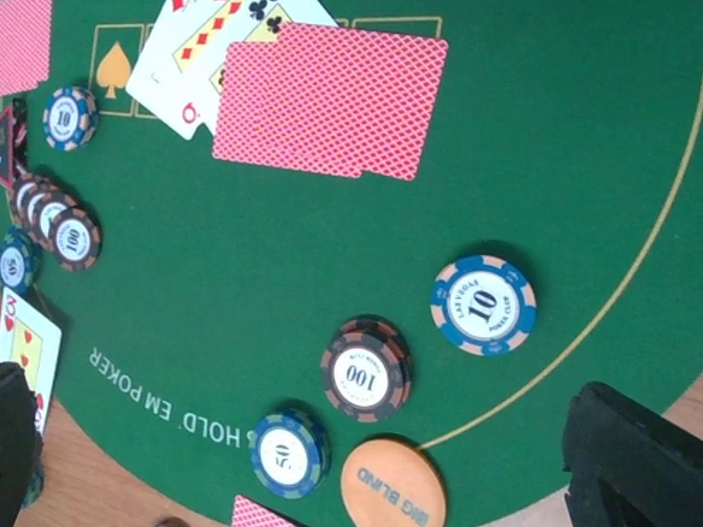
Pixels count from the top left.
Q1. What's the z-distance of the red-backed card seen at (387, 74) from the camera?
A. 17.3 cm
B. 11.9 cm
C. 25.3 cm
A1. C.

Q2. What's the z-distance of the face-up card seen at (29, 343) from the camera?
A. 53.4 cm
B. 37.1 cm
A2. B.

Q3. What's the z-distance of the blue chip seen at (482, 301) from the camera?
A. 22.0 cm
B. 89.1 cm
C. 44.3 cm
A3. A.

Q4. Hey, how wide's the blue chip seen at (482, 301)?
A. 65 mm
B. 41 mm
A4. B.

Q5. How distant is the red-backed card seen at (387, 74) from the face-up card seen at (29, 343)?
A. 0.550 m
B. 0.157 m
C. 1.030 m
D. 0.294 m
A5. D.

